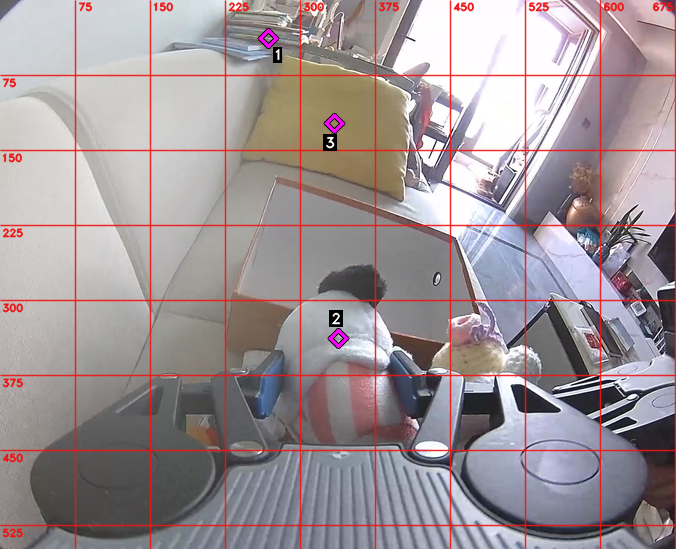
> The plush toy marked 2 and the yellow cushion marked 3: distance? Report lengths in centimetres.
about 69.8 centimeters
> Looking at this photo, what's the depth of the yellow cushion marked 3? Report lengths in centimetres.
about 68.9 centimeters
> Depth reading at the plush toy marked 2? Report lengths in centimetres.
about 12.8 centimeters
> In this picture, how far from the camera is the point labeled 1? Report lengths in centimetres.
about 74.8 centimeters
